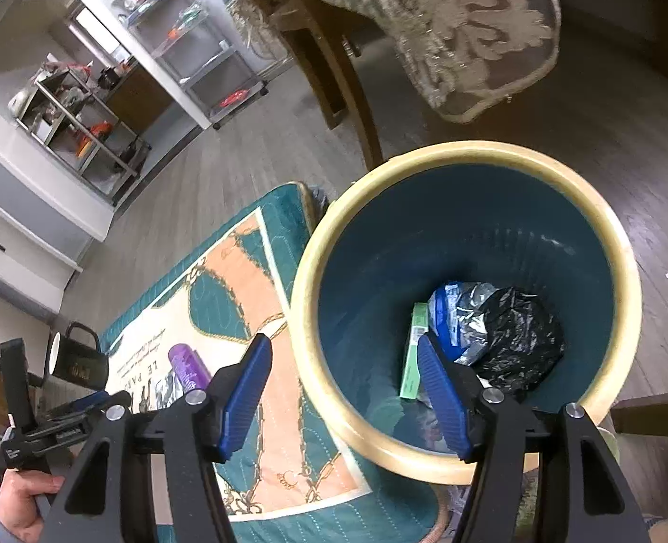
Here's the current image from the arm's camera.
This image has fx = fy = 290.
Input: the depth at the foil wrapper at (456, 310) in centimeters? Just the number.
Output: 35
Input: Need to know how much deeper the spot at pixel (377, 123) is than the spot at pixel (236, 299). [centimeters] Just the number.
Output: 42
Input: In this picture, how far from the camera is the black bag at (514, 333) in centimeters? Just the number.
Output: 29
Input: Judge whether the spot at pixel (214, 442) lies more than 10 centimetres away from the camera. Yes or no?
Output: No
